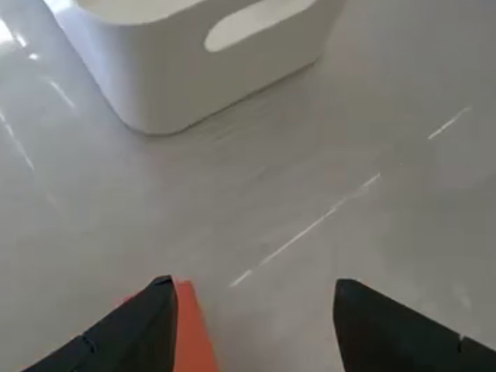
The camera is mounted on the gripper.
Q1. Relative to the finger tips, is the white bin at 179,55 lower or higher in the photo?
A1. Higher

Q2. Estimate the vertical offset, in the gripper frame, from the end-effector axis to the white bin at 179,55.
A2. Up by 0.055 m

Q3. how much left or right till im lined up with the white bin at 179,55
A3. Left by 0.025 m

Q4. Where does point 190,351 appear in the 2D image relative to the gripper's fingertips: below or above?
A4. Below

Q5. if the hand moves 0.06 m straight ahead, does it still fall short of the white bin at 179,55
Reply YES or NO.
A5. YES

